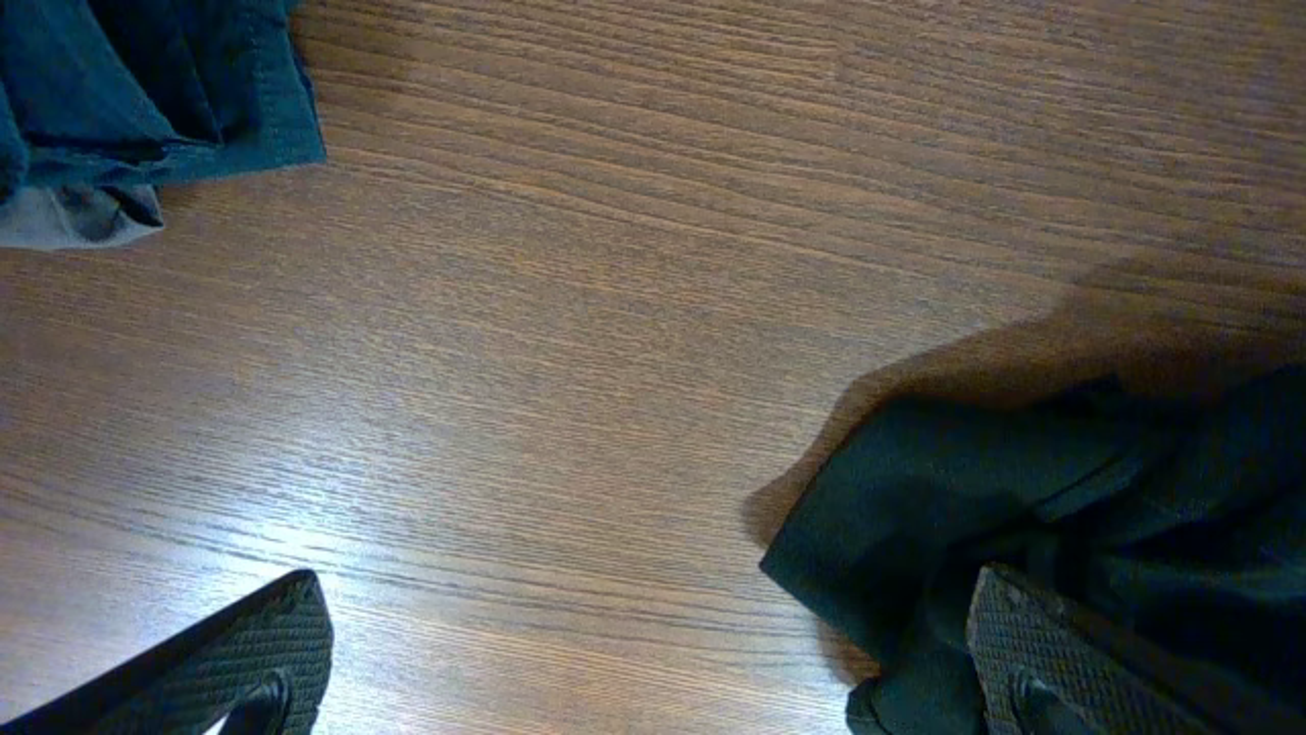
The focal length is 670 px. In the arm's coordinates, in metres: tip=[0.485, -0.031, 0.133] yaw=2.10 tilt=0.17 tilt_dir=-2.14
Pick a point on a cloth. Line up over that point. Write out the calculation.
Cloth: at (1113, 491)
Spot straight below the gripper: (684, 345)
Gap right in the image: about 0.129 m
Gap up in the image: about -0.030 m
Image right, in the arm's axes = (cos(yaw), sin(yaw)) = (cos(2.10), sin(2.10)) = (-0.505, 0.863)
Image up, in the arm's axes = (-sin(yaw), cos(yaw)) = (-0.863, -0.505)
Move = gap right * image right + gap up * image up = 0.129 * (-0.505, 0.863) + (-0.030) * (-0.863, -0.505) = (-0.039, 0.126) m
New position = tip + move = (0.485, -0.031) + (-0.039, 0.126) = (0.446, 0.095) m
Length of the move = sqrt((-0.039)^2 + 0.126^2) = 0.132 m
Lined up to begin with (within 0.02 m)? 0.132 >= 0.02, so no
